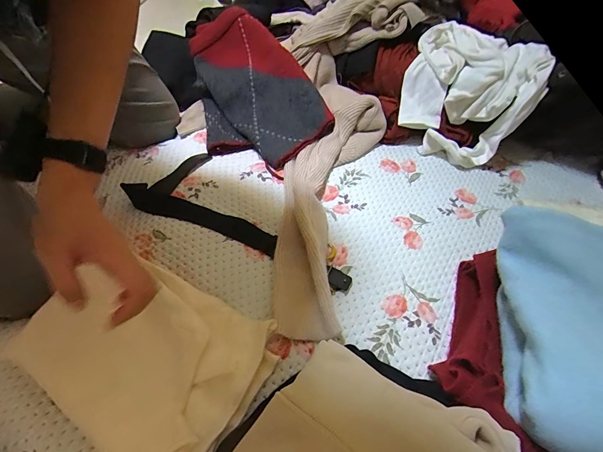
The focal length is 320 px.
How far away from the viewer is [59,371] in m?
0.35

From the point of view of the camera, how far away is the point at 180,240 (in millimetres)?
506

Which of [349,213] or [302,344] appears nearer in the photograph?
[302,344]

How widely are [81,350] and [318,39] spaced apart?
2.337 ft

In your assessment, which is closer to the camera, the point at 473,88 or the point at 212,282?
the point at 212,282

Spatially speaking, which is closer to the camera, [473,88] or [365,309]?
[365,309]

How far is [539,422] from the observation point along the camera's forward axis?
294mm

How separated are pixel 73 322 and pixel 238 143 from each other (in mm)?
413

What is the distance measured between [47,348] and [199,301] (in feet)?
0.55

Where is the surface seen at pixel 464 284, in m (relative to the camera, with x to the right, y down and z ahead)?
(0.243, 0.088, 0.484)

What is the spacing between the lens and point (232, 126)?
2.171ft

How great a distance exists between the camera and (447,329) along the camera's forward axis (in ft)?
1.50

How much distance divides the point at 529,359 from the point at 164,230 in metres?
0.50

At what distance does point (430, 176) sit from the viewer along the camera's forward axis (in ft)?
2.10

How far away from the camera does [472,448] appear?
0.24 meters

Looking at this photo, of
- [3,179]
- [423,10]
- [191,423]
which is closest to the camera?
[191,423]

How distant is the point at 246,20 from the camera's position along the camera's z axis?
2.406 ft

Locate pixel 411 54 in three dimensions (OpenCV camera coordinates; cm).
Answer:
(23.6, -36.6, 69.3)

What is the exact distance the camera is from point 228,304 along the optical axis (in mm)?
457

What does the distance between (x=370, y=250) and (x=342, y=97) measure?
340mm

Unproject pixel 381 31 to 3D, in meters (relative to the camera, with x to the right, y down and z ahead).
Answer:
(0.175, -0.425, 0.707)

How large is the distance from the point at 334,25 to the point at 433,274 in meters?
0.57

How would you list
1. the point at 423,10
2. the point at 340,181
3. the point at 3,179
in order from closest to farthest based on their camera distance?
the point at 3,179
the point at 340,181
the point at 423,10
